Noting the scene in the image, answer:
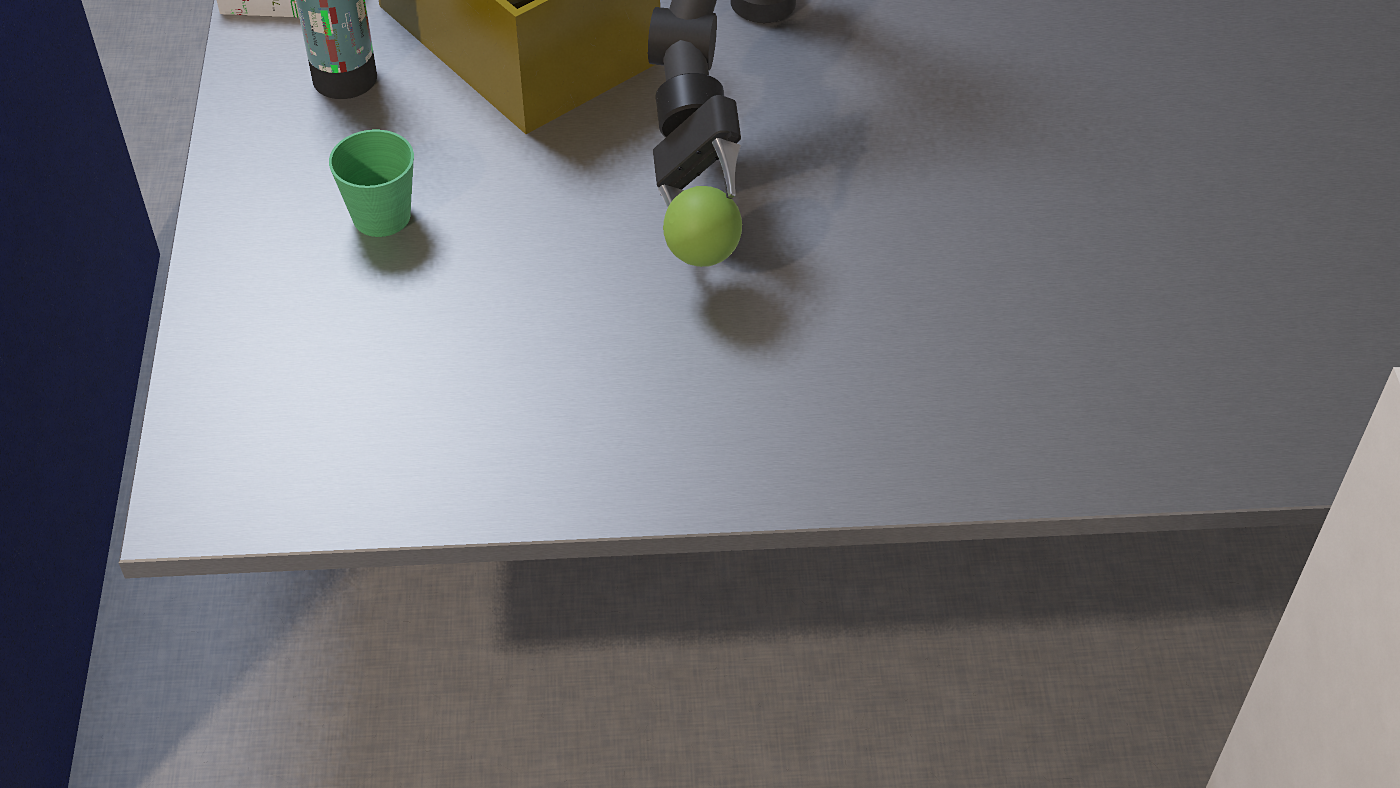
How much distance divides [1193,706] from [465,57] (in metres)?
1.214

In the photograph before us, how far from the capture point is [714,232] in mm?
1900

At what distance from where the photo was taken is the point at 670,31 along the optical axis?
79.36 inches

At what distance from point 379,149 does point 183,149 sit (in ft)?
3.661

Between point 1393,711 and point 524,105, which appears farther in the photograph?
point 524,105

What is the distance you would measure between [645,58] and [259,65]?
0.458 m

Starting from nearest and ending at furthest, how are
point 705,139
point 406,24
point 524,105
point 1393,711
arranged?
point 1393,711
point 705,139
point 524,105
point 406,24

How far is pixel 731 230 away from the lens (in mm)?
1910

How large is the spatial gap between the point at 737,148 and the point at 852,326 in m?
0.221

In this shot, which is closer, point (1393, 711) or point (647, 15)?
point (1393, 711)

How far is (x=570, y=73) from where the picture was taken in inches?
83.94

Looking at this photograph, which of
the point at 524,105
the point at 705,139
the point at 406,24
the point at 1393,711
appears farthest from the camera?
the point at 406,24

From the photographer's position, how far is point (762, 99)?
86.07 inches

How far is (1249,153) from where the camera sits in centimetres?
213.2

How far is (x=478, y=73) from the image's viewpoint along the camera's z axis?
2163 millimetres

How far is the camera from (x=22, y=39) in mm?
2245

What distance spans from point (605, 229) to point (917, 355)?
1.229ft

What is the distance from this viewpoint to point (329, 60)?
2.138 m

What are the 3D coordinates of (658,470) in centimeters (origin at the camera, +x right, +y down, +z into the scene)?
(-4.1, 7.5, 183.7)

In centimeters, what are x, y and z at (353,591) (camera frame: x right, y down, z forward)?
(-46.0, 26.2, 248.6)

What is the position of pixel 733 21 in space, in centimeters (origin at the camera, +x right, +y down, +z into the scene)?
(4.1, -45.3, 227.7)

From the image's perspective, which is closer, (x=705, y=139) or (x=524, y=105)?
(x=705, y=139)

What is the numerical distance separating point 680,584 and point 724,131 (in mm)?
774
